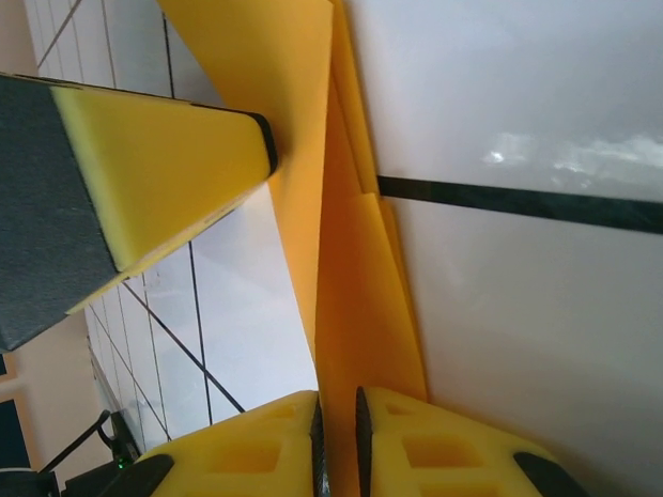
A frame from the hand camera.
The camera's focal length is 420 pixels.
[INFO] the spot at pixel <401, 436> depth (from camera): 6.8 centimetres
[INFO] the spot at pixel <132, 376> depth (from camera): 39.4 centimetres
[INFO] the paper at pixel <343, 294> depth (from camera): 9.3 centimetres
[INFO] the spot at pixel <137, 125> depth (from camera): 8.1 centimetres
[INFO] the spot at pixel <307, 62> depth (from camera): 8.9 centimetres
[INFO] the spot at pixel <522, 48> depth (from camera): 6.0 centimetres
